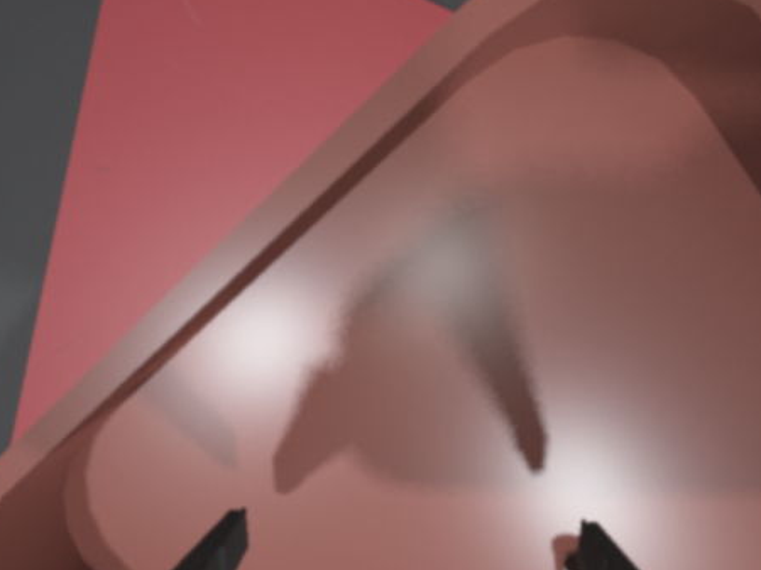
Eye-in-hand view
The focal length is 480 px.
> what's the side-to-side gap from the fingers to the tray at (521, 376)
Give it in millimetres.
Right 31 millimetres.
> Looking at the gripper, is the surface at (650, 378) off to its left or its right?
Right.
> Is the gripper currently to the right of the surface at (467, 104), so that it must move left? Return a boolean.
False
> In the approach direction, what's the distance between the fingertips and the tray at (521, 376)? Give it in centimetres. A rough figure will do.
Around 2 centimetres.
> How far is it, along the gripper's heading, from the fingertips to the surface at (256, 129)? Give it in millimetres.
Around 20 millimetres.
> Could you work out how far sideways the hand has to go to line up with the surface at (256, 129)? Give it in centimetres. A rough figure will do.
Left 4 centimetres.
